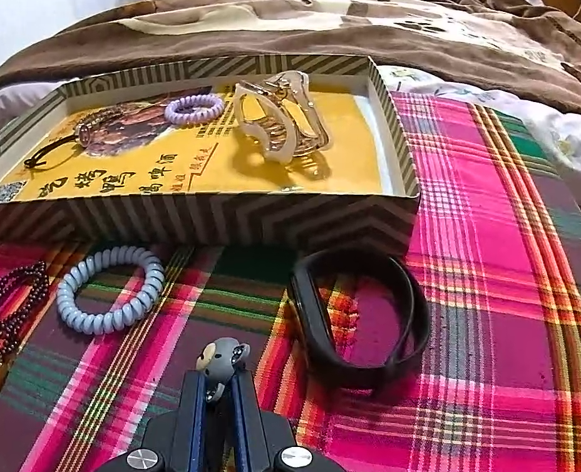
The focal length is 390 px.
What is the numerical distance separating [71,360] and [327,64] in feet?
1.05

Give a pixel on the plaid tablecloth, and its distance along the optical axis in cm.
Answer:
(498,367), 13.8 cm

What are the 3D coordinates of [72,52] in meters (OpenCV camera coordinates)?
(-0.442, -0.419, 0.673)

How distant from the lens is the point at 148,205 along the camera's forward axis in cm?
17.3

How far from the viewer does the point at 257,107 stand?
1.043ft

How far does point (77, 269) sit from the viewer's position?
17.2cm

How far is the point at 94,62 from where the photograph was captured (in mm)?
612

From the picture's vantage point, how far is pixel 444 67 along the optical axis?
616 mm

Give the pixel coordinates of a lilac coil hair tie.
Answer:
(194, 109)

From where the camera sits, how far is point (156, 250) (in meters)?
0.19

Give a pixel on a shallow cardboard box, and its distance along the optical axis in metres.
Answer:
[185, 223], 0.181 metres

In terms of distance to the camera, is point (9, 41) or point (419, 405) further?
point (9, 41)

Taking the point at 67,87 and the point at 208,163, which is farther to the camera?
the point at 67,87

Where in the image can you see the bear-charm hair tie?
(220,360)

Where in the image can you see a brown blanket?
[342,22]

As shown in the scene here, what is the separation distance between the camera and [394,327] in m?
0.15

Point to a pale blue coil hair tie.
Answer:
(111,292)

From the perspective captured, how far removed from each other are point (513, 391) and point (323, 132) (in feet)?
0.56

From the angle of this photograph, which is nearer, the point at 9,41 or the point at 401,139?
the point at 401,139

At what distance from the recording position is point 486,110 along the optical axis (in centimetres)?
33.4

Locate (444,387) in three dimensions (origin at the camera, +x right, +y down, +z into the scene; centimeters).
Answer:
(6.2, 5.5, 13.3)

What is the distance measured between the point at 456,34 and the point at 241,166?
0.95m

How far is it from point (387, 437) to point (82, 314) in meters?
0.14
